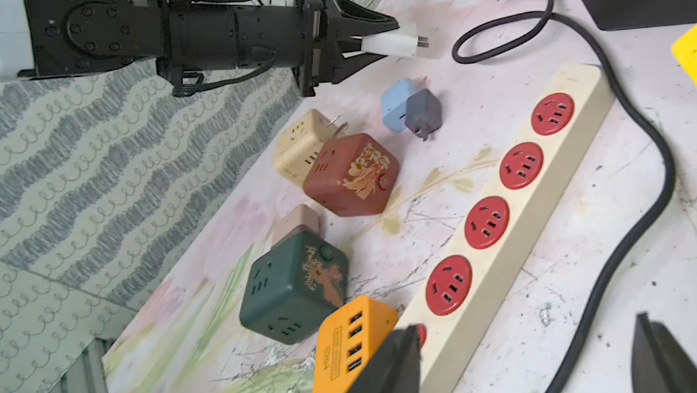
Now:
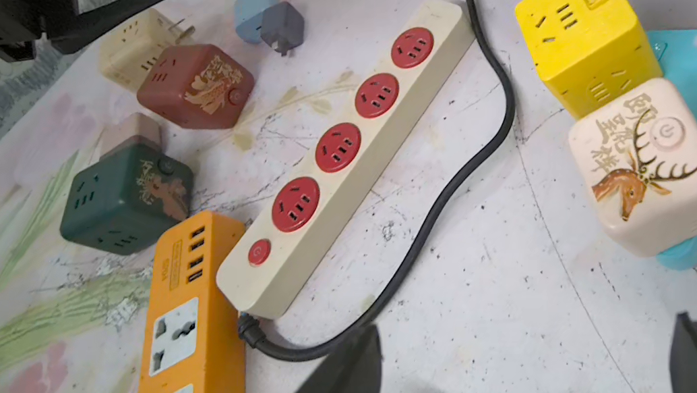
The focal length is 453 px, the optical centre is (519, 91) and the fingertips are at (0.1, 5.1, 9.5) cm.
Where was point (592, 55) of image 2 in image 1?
out of view
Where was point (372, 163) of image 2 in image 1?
[523, 237]
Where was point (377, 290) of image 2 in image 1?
[542, 386]
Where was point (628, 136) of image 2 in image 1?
out of view
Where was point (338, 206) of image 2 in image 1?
[491, 286]
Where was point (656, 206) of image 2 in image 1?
out of view
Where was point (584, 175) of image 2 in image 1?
out of view
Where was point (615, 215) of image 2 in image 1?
out of view
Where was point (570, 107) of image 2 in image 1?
out of view
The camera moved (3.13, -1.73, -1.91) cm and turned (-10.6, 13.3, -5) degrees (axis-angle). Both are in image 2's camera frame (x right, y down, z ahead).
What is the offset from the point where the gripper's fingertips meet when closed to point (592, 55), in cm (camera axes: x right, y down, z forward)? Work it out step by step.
Match in image 1: out of view, so can't triangulate
Depth by eye ≈ 23.4 cm
Right of the camera = (x − centre x) × depth ÷ focal length = (592 − 519) × 23.4 ÷ 453 = 3.8 cm
Down from the camera = (y − centre y) × depth ÷ focal length = (55 − 91) × 23.4 ÷ 453 = -1.9 cm
From the fingertips = (right, down, depth) − fingertips = (3.8, -1.9, 23.4) − (0.1, 5.1, 9.5) = (3.7, -7.0, 13.9) cm
Between the fingers? no
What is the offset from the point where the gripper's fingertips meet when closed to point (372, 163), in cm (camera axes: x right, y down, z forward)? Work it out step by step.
Match in image 1: (523, 237)
Lens distortion: small
Corrected for the turn = (523, 237) rotated by (10.6, -13.3, 5) degrees = (409, 146)
Shift in x = 409 − 372 = 37 px
Pixels from centre = 409 − 519 = -110 px
Depth = (focal length × move right − pixels from centre × move ahead) ÷ shift = (453 × 3.13 − (-110) × (-1.91)) ÷ 37 = (1417.89 − 210.1) ÷ 37 = 1207.79 ÷ 37 = 32.6 cm
Right of the camera ≈ -10.6 cm
Down from the camera ≈ 4.9 cm
From the fingertips = (right, down, depth) − fingertips = (-10.6, 4.9, 32.6) − (0.1, 5.1, 9.5) = (-10.7, -0.2, 23.1) cm
Between the fingers? no
